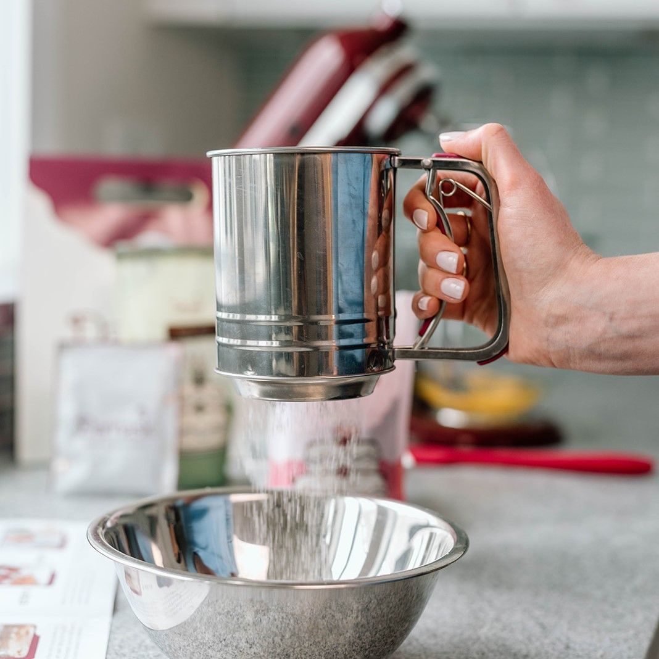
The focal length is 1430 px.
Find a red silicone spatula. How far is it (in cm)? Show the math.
Location: (534, 458)
Edge pixels: (408, 452), (653, 464)
Apparent size = sqrt((653 - 408)^2 + (464 - 452)^2) = 245 px
True size ≈ 22.7 cm
Distance from the camera = focal length * true size / apparent size = 1430 * 22.7 / 245 = 132.5 cm
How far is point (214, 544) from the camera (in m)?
0.877
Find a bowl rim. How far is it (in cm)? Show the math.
Location: (240, 581)
Edge pixels: (87, 539), (461, 555)
Apparent size = sqrt((461 - 87)^2 + (555 - 539)^2) = 374 px
True size ≈ 19.9 cm
Distance from the camera = focal length * true size / apparent size = 1430 * 19.9 / 374 = 76.1 cm
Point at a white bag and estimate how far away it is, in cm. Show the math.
Location: (117, 418)
Edge pixels: (105, 492), (128, 346)
Apparent size = sqrt((128 - 105)^2 + (492 - 346)^2) = 148 px
True size ≈ 12.2 cm
Distance from the camera = focal length * true size / apparent size = 1430 * 12.2 / 148 = 117.9 cm
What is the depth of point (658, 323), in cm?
81.2
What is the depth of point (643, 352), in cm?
82.5
